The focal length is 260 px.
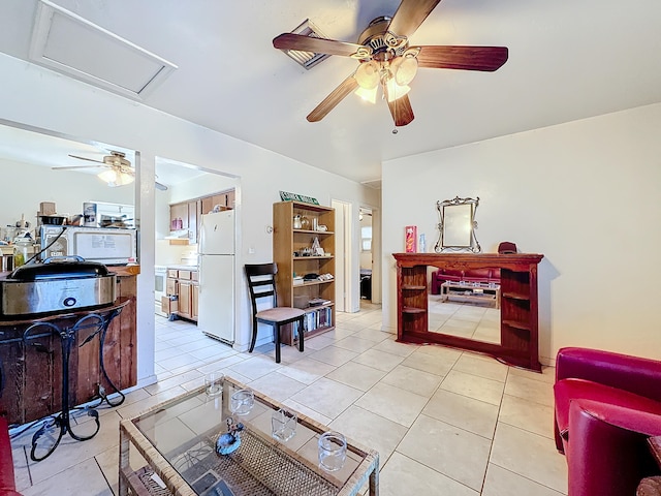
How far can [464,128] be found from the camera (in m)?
2.83

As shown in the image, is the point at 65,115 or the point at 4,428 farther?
the point at 65,115

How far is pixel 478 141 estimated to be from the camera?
3162 mm

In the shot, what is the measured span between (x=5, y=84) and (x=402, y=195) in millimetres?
3765

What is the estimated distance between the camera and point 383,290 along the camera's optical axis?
3920mm

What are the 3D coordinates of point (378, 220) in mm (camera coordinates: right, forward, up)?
(1071, 5848, 610)

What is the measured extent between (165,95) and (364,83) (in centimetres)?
172

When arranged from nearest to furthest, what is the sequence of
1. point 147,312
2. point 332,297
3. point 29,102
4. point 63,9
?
point 63,9 → point 29,102 → point 147,312 → point 332,297

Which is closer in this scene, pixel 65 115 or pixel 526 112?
pixel 65 115

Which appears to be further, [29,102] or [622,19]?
[29,102]

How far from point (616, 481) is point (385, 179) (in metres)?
3.49

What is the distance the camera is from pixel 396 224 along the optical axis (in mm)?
3777

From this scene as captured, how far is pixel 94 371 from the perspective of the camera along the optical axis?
81.7 inches

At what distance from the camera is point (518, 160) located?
2949 millimetres

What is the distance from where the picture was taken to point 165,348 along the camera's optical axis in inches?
127

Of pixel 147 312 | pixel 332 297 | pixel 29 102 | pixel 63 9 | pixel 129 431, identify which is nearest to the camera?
pixel 129 431

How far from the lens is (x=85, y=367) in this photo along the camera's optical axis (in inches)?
80.0

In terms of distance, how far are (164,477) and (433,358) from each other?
2.66 meters

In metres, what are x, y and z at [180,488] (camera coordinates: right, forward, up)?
(-0.51, 0.89, -0.82)

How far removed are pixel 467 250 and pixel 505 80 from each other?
1834 millimetres

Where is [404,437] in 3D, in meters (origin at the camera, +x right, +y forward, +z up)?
(0.48, 1.69, -1.22)

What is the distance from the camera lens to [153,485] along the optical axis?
115 centimetres

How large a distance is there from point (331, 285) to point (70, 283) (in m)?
2.98
